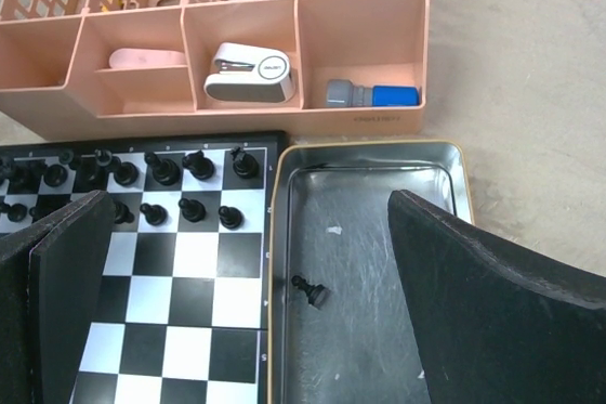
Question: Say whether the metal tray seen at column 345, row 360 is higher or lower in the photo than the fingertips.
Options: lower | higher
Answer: lower

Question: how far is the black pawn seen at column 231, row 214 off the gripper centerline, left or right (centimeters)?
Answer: 1.5 cm left

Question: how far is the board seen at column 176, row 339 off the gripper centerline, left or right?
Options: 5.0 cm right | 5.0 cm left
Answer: 5.0 cm left

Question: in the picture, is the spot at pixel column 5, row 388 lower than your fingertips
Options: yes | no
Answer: yes

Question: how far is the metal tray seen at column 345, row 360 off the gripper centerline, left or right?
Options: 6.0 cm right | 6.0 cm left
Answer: 6.0 cm right

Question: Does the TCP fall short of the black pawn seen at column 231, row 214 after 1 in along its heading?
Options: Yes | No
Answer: Yes

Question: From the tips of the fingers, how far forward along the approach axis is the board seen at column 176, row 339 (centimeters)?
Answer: 1.6 cm

